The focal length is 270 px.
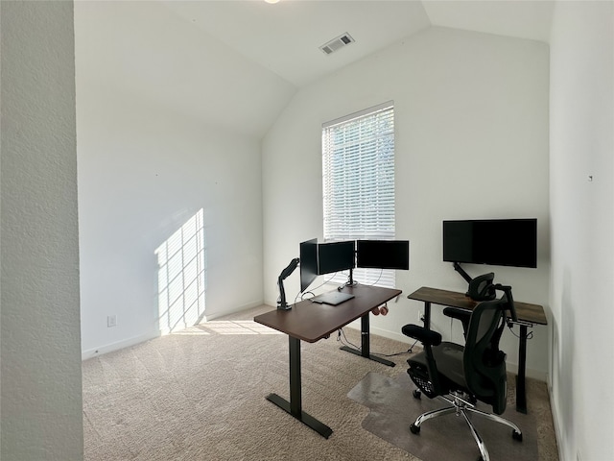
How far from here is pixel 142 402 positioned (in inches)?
88.4

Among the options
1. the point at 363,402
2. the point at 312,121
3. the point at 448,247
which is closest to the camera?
the point at 363,402

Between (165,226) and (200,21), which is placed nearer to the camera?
(200,21)

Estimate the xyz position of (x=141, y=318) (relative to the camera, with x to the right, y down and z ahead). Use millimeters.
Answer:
(-2069, 1097, 3404)

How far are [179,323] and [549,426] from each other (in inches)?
155

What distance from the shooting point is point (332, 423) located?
198 centimetres

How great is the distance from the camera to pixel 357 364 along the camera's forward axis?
278 centimetres

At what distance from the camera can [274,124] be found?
4535 mm

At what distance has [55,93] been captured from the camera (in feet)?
2.15

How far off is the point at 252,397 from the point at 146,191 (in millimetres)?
2702

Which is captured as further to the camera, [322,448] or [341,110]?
[341,110]

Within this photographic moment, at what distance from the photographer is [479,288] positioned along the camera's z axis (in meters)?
2.06

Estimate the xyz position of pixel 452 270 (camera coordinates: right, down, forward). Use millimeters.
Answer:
(1530, 419, 2867)

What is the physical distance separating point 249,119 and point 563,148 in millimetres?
3808

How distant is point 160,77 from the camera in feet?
10.5

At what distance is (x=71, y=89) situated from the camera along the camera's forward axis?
2.29 ft

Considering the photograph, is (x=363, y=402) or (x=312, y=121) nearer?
(x=363, y=402)

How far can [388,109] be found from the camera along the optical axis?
3314 millimetres

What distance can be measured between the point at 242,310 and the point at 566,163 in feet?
14.0

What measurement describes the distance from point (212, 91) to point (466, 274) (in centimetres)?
376

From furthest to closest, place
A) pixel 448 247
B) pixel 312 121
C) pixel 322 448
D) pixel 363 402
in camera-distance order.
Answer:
pixel 312 121 > pixel 448 247 > pixel 363 402 > pixel 322 448

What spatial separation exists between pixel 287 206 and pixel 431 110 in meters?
2.37

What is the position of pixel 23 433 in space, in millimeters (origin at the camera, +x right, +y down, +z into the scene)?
(-637, 456, 612)
